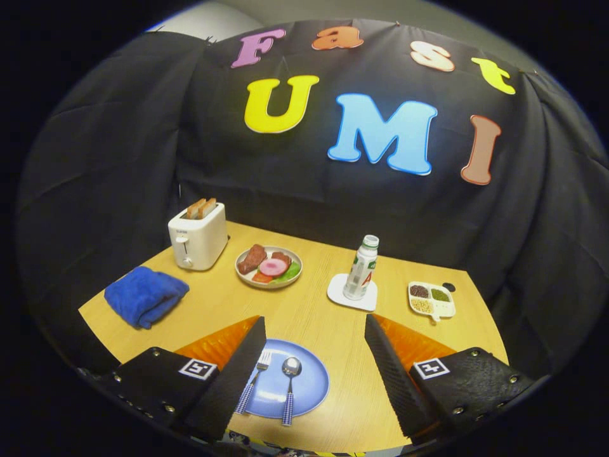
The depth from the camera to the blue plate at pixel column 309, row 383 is 26 centimeters.
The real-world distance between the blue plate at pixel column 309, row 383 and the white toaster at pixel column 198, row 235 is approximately 48 centimeters.
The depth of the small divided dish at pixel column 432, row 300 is 50 centimeters.
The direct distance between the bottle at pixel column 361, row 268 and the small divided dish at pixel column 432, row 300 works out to 28 centimeters.
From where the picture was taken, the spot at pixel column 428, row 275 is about 65 centimeters away.
